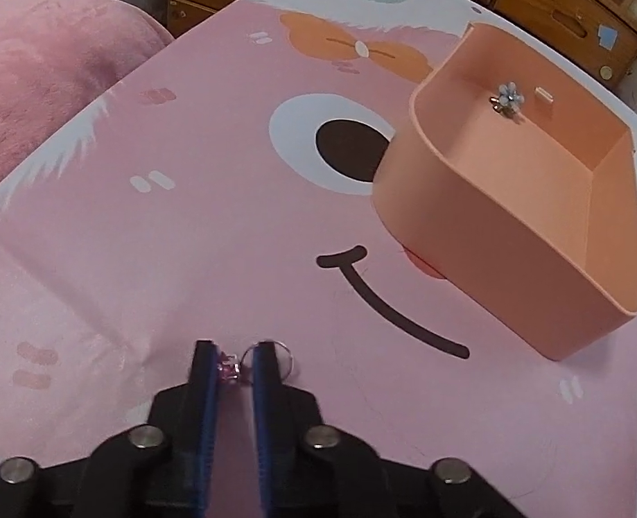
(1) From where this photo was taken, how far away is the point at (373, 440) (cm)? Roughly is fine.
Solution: 13 centimetres
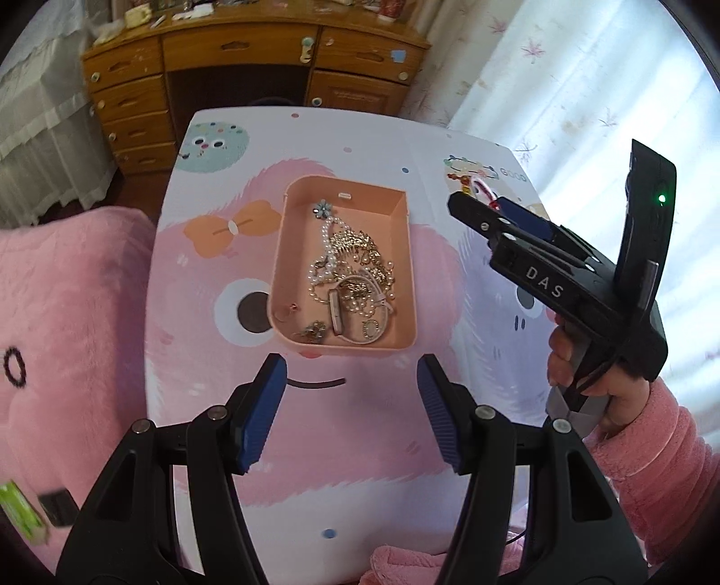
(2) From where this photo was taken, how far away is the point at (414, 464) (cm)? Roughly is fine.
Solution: 23 centimetres
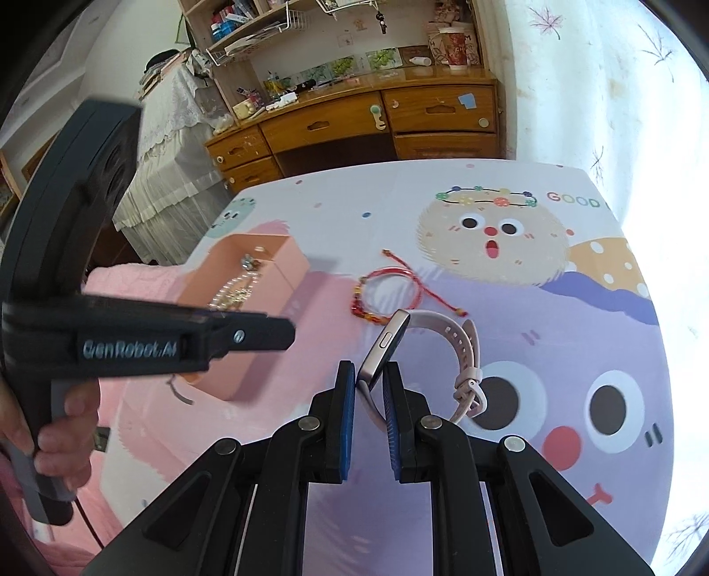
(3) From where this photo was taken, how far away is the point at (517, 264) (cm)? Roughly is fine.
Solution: 23 centimetres
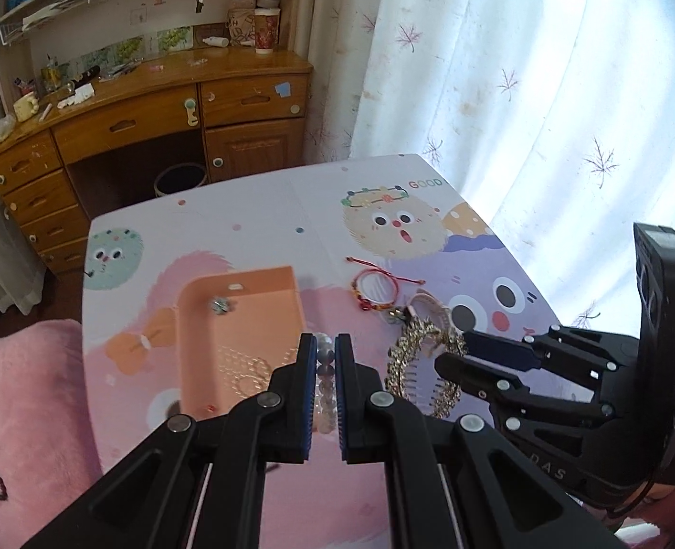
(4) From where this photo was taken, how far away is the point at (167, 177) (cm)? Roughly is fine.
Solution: 83 centimetres
